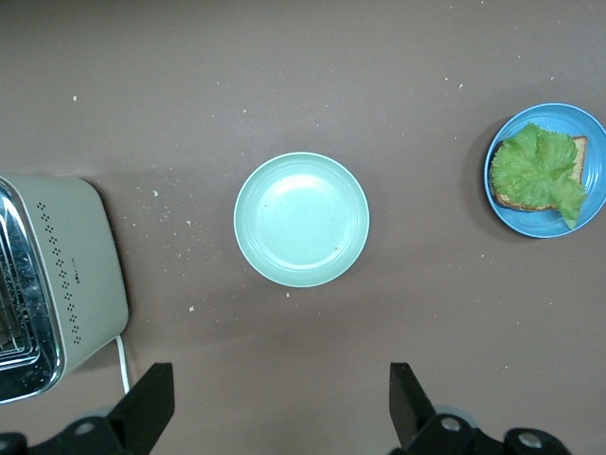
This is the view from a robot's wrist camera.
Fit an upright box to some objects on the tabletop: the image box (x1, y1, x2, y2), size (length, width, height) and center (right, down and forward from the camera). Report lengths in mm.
blue plate: [234, 152, 369, 287], [194, 194, 19], [-2, -10, 552] mm

